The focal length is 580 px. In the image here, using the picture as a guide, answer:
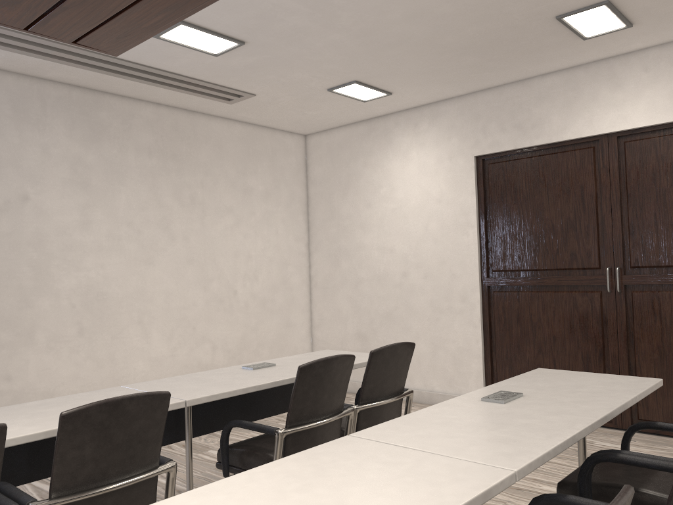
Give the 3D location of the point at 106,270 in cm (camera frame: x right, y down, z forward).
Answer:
(-196, 15, 496)

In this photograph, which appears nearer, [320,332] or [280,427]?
[280,427]

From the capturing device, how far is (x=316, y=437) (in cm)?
265

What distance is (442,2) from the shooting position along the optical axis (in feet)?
11.6

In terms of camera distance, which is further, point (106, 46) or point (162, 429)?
point (106, 46)

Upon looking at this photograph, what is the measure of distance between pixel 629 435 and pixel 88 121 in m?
4.54

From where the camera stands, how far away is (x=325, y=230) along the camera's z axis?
6.63 m

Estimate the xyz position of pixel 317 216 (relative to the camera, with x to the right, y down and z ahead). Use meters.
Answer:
(-0.22, -0.42, 6.71)

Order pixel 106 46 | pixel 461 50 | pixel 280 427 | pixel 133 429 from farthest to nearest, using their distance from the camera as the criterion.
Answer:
pixel 280 427, pixel 461 50, pixel 106 46, pixel 133 429

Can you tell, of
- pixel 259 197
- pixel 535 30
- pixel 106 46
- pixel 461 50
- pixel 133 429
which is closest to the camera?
pixel 133 429

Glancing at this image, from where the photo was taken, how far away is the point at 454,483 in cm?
143

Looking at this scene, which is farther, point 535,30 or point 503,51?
point 503,51

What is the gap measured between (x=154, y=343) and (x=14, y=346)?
118cm

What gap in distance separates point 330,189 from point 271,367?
355cm

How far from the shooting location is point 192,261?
5.60 m

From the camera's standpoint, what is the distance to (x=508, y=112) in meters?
5.16

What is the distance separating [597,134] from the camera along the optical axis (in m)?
4.65

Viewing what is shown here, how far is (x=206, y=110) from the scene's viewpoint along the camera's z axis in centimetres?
567

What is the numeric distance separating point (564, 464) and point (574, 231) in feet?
6.25

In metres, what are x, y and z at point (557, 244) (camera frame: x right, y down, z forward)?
(1.86, -0.07, 4.91)

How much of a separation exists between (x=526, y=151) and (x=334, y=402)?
10.8ft

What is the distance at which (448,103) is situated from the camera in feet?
18.2

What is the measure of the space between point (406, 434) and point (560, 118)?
3.80 meters
